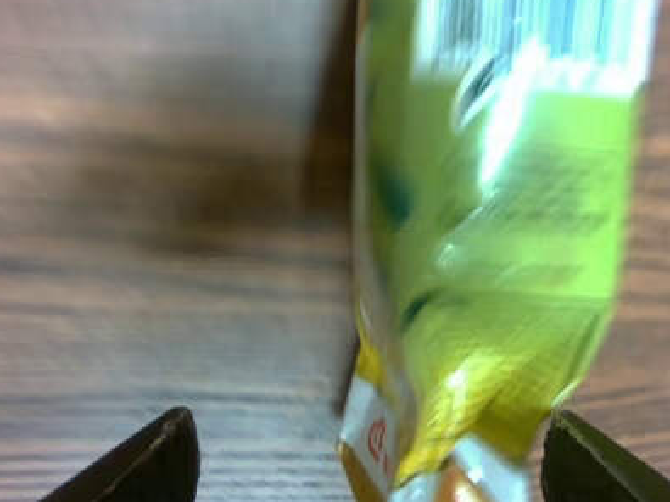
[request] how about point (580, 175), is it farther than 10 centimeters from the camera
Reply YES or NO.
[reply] NO
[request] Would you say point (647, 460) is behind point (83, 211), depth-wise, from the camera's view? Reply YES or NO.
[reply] YES
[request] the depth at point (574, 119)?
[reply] Around 7.9 centimeters
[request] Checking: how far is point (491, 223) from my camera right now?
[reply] Around 8.0 centimeters
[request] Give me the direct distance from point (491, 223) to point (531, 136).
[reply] Around 1.4 centimeters
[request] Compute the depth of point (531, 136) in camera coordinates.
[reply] Around 7.9 centimeters
